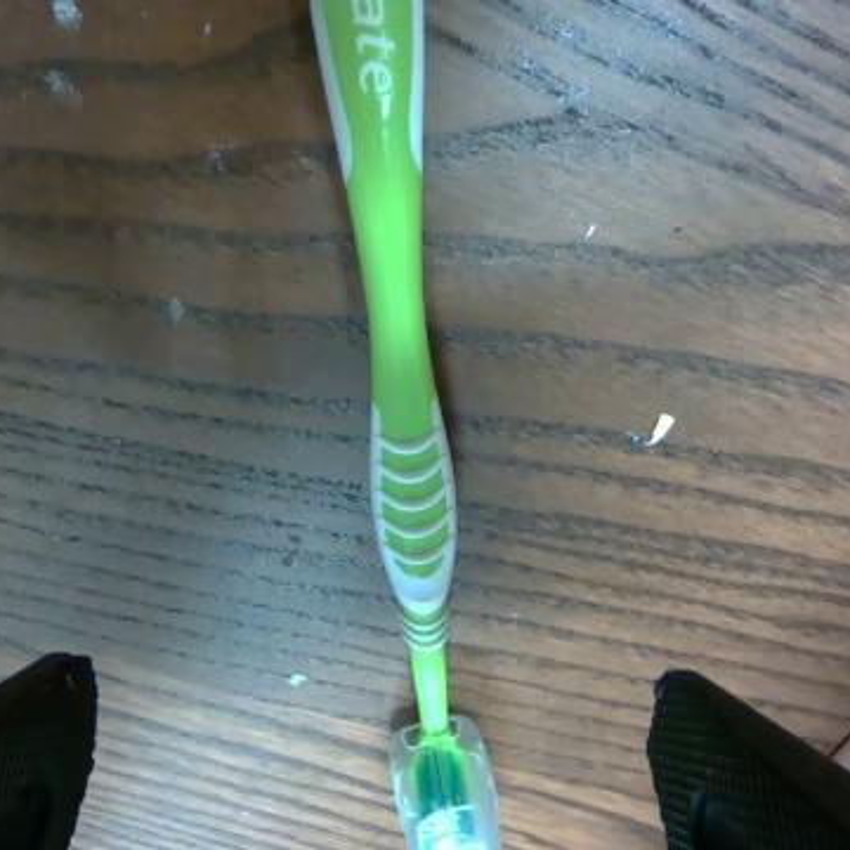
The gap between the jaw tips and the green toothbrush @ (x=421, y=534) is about 3.9 cm.
